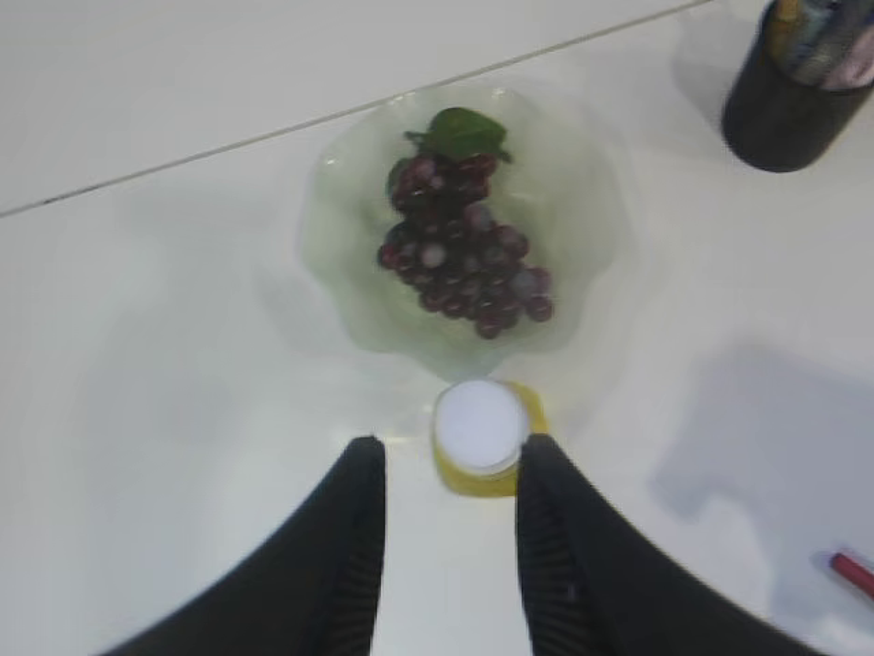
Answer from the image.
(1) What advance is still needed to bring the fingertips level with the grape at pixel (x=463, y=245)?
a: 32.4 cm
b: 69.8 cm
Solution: a
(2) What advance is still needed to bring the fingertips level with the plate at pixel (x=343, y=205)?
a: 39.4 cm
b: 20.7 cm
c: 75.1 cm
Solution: a
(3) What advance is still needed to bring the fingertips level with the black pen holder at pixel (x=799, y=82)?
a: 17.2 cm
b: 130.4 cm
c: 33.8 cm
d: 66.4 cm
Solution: c
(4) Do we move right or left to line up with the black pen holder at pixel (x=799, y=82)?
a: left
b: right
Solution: b
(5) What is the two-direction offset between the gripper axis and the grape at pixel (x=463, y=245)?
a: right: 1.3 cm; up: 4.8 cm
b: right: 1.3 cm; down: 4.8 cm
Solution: b
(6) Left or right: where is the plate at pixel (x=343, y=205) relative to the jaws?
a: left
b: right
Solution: a
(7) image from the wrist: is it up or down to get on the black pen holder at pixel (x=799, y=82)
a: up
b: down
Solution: a
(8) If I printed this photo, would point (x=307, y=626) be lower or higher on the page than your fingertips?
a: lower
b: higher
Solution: a
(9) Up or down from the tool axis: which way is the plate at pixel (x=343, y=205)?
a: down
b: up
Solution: a
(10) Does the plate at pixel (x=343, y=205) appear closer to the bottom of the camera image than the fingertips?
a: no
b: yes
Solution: a
